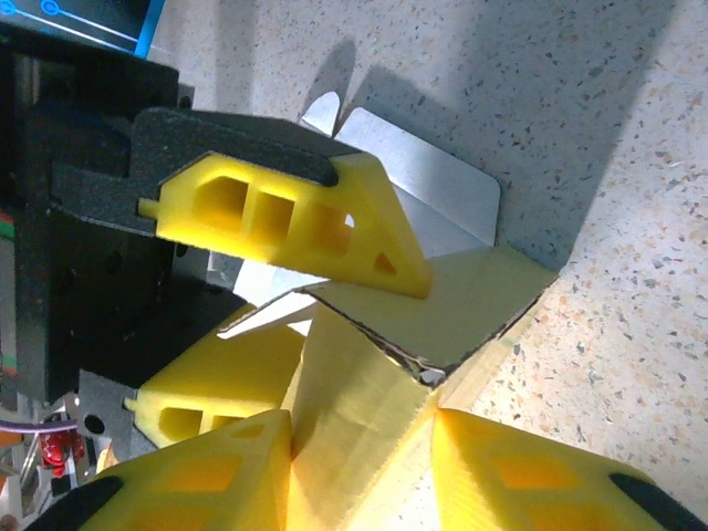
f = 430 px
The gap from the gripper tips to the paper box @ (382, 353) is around 3 centimeters.
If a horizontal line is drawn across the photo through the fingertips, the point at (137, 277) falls above it.
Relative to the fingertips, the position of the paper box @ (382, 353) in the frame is higher.
